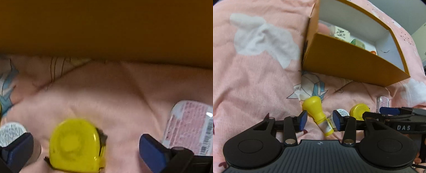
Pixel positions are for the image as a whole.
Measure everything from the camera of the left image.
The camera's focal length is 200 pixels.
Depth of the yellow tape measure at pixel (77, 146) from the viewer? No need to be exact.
approx. 181 mm
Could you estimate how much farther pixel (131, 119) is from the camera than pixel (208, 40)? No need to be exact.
approx. 52 mm
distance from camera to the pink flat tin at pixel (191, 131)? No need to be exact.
approx. 171 mm
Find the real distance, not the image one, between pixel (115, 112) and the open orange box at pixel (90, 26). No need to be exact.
approx. 88 mm
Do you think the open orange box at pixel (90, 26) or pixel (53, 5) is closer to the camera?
pixel (53, 5)
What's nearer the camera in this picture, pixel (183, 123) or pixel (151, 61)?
pixel (183, 123)
